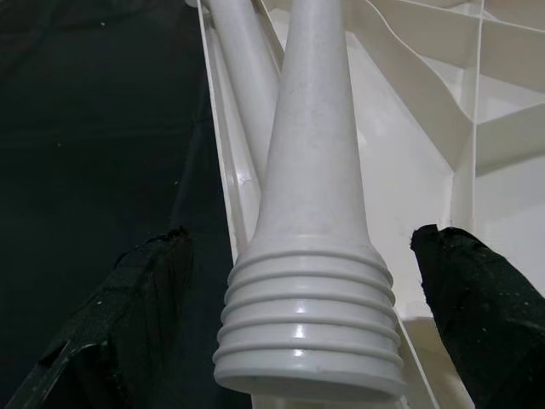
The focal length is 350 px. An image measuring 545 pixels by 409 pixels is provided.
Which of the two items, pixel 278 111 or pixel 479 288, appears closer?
pixel 479 288

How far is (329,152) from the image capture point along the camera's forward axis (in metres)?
0.10

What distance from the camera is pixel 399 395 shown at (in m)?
0.07

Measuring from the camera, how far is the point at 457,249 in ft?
0.27

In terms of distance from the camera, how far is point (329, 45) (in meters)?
0.12

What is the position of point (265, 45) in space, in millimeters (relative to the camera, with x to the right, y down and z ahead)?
(-5, -78, 174)

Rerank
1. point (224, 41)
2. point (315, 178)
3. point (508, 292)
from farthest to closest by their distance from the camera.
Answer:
point (224, 41) → point (315, 178) → point (508, 292)

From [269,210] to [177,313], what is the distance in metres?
0.04

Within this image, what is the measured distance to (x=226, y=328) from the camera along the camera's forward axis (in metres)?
0.08

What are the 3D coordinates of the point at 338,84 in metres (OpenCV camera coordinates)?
(0.021, -0.037, 0.113)

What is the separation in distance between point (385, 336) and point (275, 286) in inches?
1.09

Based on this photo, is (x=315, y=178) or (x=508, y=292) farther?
(x=315, y=178)

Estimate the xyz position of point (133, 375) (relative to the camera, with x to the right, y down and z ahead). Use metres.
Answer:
(-0.027, 0.034, 0.065)

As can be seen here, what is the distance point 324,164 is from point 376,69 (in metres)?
0.14

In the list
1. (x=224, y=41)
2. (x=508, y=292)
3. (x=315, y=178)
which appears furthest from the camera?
(x=224, y=41)

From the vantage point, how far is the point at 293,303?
74 mm

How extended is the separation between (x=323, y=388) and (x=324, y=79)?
8.9 centimetres

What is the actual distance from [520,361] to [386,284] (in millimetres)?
30

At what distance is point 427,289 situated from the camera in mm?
91

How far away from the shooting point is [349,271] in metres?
0.08

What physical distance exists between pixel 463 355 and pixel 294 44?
0.372 ft

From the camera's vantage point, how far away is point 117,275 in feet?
0.24
